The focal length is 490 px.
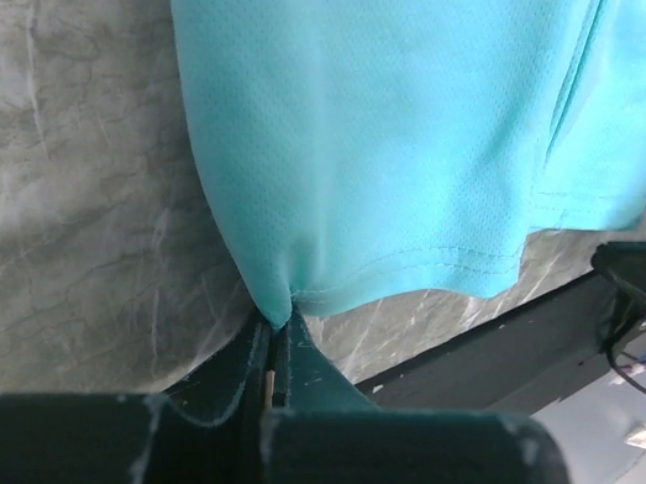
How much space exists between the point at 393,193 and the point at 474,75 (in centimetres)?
3.8

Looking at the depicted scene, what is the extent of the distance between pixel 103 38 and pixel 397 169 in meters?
0.081

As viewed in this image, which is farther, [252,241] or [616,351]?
[616,351]

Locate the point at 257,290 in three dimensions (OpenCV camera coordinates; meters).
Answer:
(-0.018, 0.013, 0.128)

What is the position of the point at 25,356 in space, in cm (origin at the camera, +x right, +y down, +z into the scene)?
(-7.3, 2.8, 11.3)

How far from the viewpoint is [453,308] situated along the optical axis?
21.4cm

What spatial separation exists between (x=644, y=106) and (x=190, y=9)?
0.177 metres

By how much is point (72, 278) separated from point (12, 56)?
5.0cm

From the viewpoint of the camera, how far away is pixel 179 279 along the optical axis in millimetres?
127

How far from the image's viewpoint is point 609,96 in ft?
0.590

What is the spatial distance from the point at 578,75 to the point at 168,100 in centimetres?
11.9

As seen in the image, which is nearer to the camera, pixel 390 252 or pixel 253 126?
pixel 253 126

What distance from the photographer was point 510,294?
0.236 metres

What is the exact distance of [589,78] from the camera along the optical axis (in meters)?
0.151

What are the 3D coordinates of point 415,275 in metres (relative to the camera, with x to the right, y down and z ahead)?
(0.031, 0.011, 0.163)

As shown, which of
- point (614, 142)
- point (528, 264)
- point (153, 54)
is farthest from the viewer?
point (528, 264)

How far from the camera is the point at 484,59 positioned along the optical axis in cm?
13.0

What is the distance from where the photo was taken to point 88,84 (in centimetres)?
9.3

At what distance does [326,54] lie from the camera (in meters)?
0.108

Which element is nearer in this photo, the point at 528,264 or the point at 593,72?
the point at 593,72

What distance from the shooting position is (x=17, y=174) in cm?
9.3

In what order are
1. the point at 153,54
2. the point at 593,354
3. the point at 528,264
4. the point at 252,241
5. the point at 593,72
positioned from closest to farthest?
the point at 153,54, the point at 252,241, the point at 593,72, the point at 528,264, the point at 593,354

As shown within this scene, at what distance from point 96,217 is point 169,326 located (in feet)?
0.133
